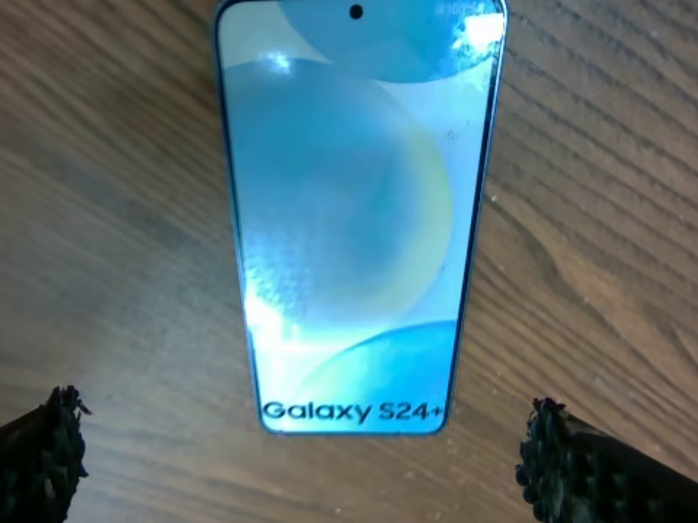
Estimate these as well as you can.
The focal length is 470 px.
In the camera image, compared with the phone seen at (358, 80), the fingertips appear lower.
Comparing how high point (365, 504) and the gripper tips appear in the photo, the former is lower.
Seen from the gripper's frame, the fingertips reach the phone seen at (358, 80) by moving 14 millimeters to the right, 60 millimeters up and 65 millimeters forward.
